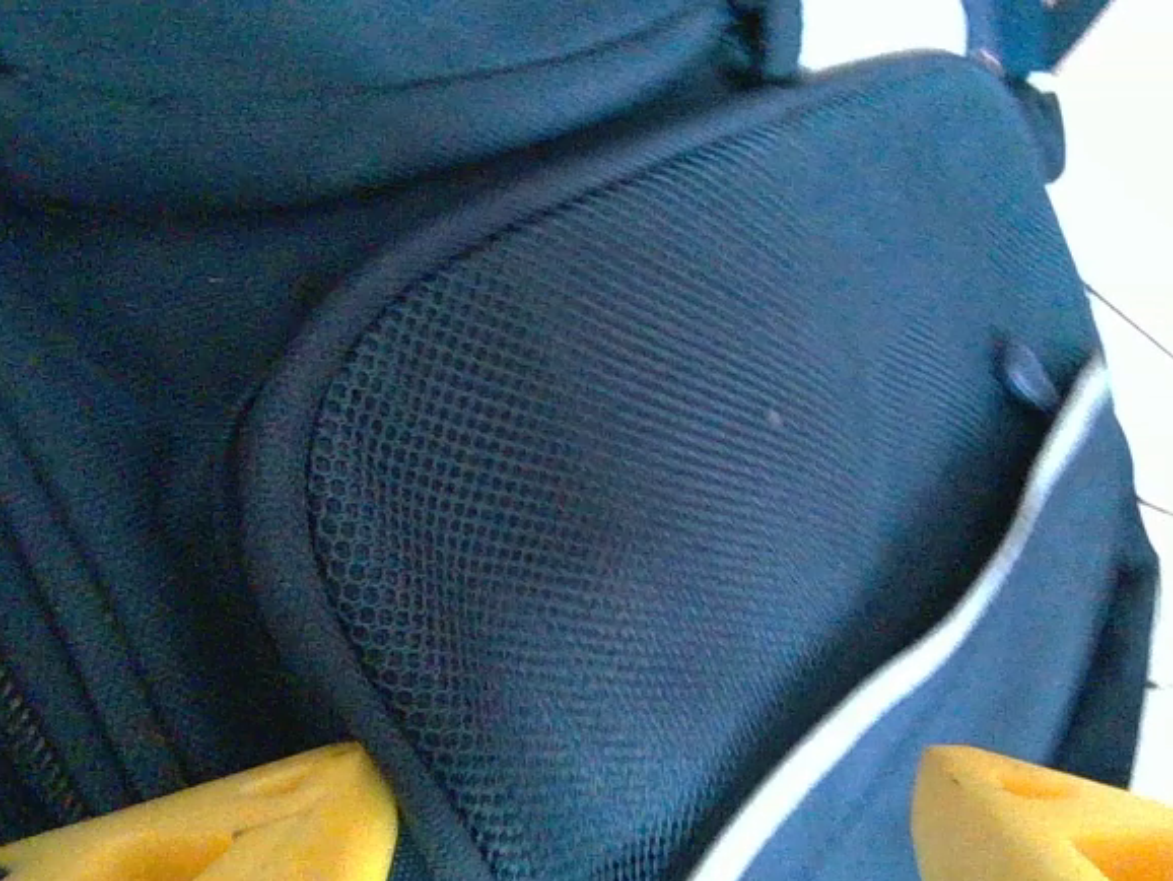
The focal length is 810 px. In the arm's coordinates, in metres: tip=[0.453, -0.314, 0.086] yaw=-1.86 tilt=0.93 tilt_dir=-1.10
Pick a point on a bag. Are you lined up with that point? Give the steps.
Bag: pixel (648, 471)
Spot straight below the gripper: (580, 766)
Gap right in the image ≈ 0.012 m
Gap up in the image ≈ 0.040 m
Image right, in the arm's axes = (cos(yaw), sin(yaw)) = (cos(-1.86), sin(-1.86)) = (-0.285, -0.958)
Image up, in the arm's axes = (-sin(yaw), cos(yaw)) = (0.958, -0.285)
Move = gap right × image right + gap up × image up = 0.012 × (-0.285, -0.958) + 0.040 × (0.958, -0.285) = (0.035, -0.023) m
New position = tip + move = (0.453, -0.314) + (0.035, -0.023) = (0.488, -0.337) m
Length of the move = √(0.035² + (-0.023)²) = 0.042 m
Lined up (within 0.02 m)? 0.042 ≥ 0.02, so no
